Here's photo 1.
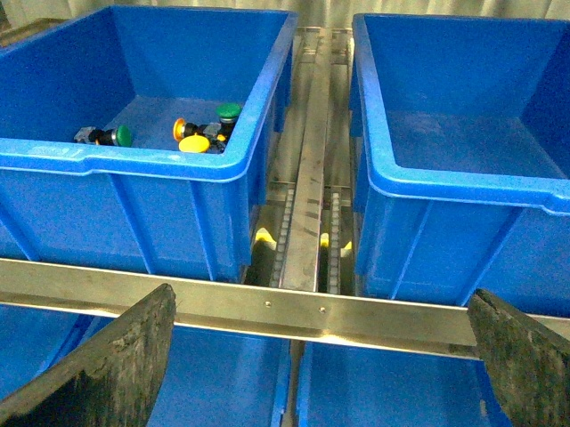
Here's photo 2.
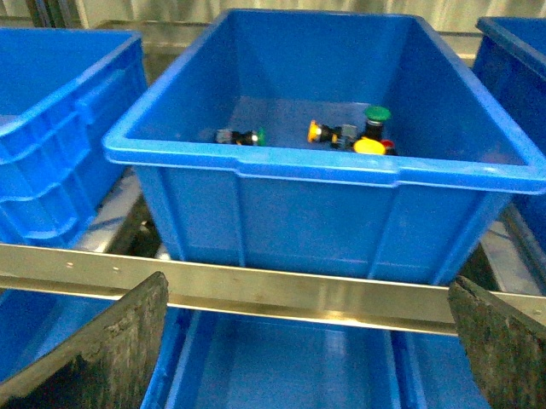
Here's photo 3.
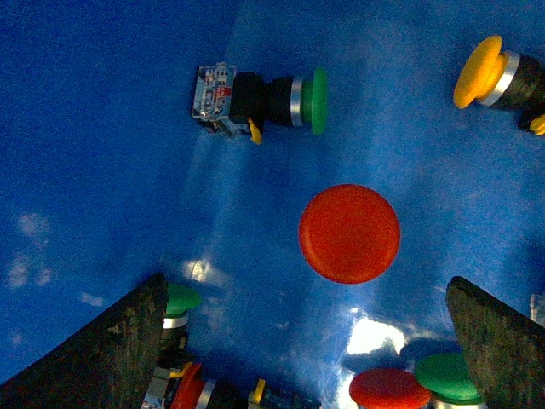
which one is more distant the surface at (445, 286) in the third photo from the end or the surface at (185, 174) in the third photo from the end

the surface at (445, 286) in the third photo from the end

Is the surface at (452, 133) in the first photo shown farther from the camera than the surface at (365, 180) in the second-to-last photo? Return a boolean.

true

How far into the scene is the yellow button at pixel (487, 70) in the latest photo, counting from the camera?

6.9 inches

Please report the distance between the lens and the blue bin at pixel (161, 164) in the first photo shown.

10.4 inches

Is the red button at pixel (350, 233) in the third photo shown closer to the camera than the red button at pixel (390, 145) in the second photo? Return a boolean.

true

